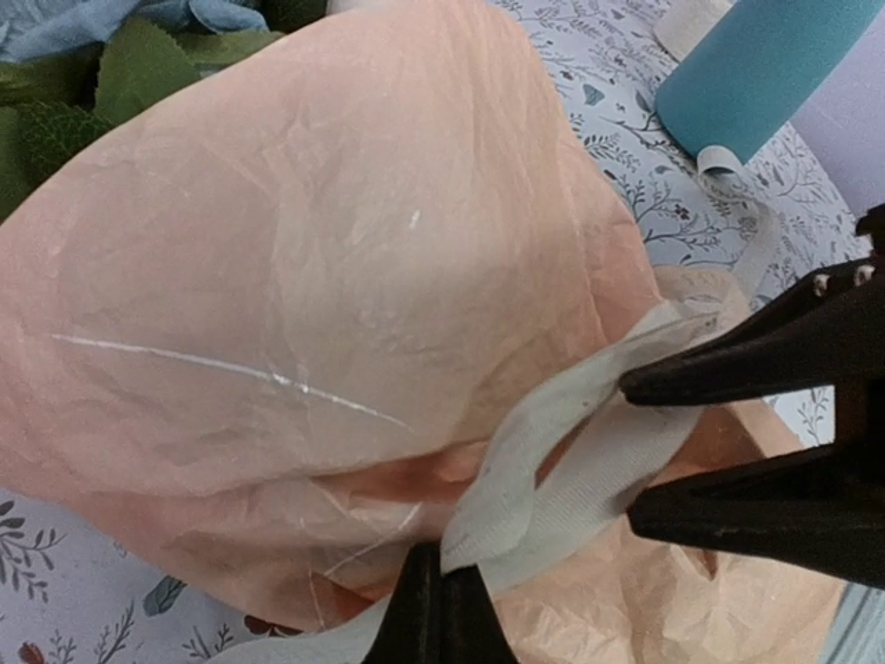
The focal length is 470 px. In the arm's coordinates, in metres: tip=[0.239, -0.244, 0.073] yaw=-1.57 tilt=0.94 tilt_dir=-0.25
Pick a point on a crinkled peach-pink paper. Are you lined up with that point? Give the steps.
Crinkled peach-pink paper: pixel (284, 298)
Going straight down, the gripper lands at: (379, 553)
Gap right in the picture: about -0.038 m
Gap up in the picture: about 0.046 m
Picture right, in the arm's axes = (cos(yaw), sin(yaw)) = (cos(-1.57), sin(-1.57)) = (0.001, -1.000)
Picture up, in the arm's axes = (-sin(yaw), cos(yaw)) = (1.000, 0.001)
Move = gap right * picture right + gap up * picture up = -0.038 * (0.001, -1.000) + 0.046 * (1.000, 0.001) = (0.046, 0.038) m
Goal = tip + move = (0.239, -0.244) + (0.046, 0.038) = (0.285, -0.206) m
Distance to move = sqrt(0.046^2 + 0.038^2) = 0.060 m
Lined up (within 0.02 m)? 0.060 >= 0.02, so no
